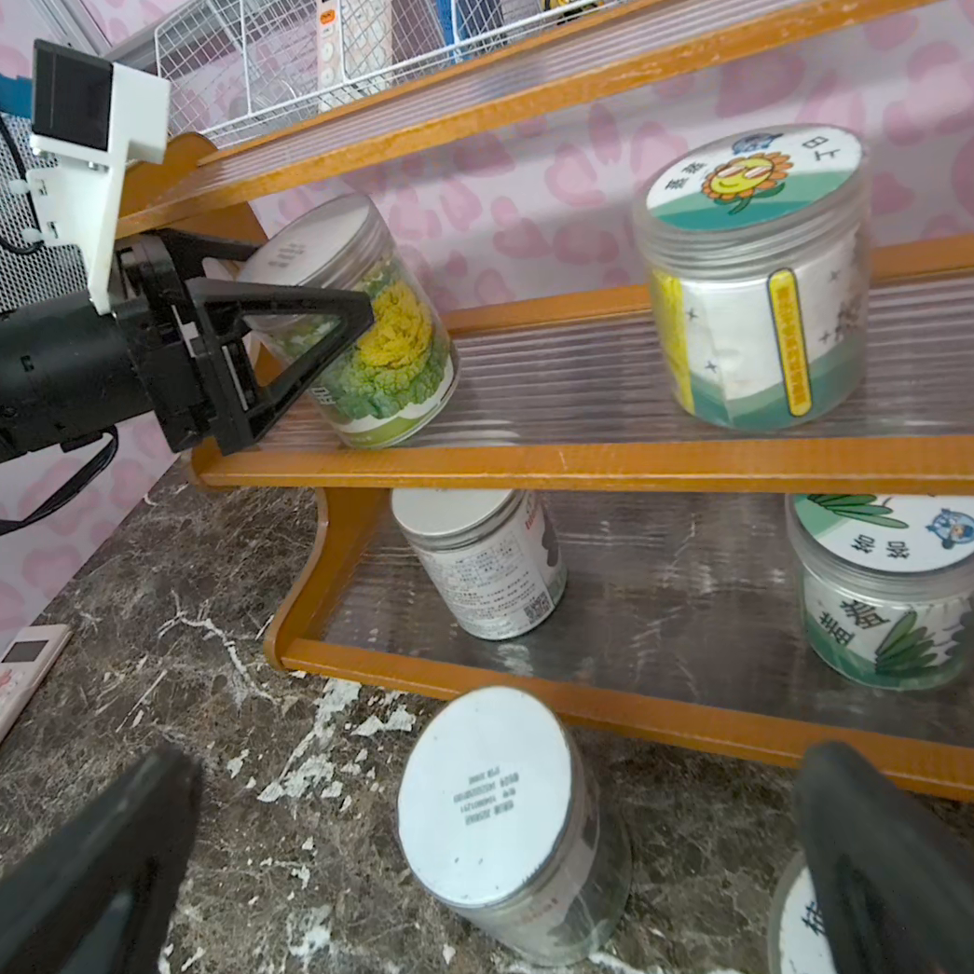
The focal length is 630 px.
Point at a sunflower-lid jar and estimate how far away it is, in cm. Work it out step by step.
Location: (751, 217)
Opposite edges: (650, 282), (868, 275)
Size in pixels = sqrt((868 - 650)**2 + (282 - 275)**2) = 218 px
Real size ~ 8.3 cm
Distance = focal length * real size / size in pixels = 630 * 8.3 / 218 = 24.0 cm
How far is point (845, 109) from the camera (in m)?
0.503
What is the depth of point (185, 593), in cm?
63.4
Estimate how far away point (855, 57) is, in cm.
47.9
